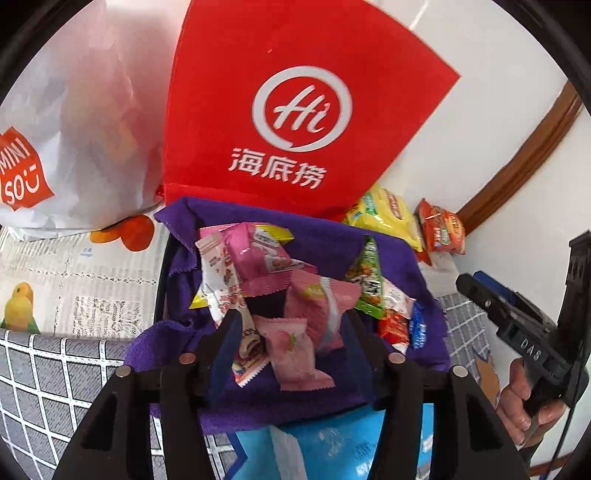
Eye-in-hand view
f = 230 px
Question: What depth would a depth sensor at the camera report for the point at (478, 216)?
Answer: 47.0 centimeters

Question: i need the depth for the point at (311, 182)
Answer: 22.9 centimeters

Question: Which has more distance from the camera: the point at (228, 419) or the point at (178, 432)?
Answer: The point at (228, 419)

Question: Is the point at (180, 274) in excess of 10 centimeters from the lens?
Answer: Yes

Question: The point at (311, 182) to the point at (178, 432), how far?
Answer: 23.1 centimeters

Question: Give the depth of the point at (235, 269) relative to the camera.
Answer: 16.6 centimeters

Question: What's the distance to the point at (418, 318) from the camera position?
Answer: 24.4 centimeters

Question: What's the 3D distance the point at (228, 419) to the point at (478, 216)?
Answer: 70.3 centimeters

